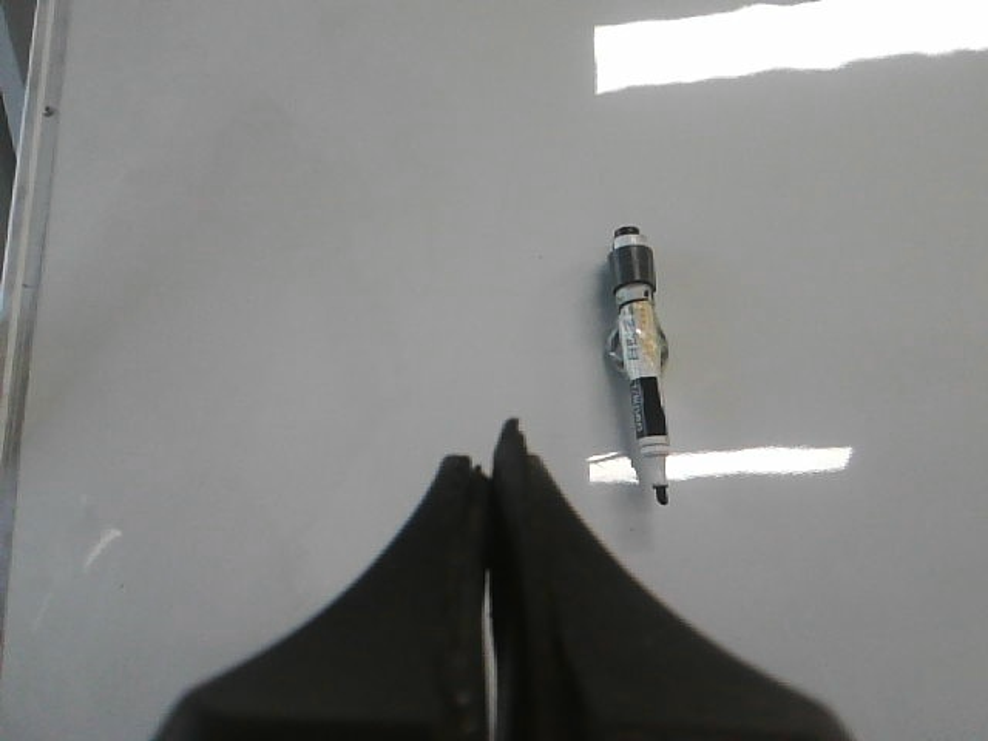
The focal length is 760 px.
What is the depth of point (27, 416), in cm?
40.6
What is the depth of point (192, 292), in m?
0.416
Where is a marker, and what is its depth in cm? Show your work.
Location: (633, 266)
Edge pixels: (626, 226), (663, 504)
Size in the image = √((663 − 626)² + (504 − 226)²) = 280 px
Actual size ≈ 14.0 cm
Distance = focal length × actual size ÷ size in the image = 760 × 14.0 ÷ 280 = 38.0 cm
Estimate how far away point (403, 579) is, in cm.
8.3
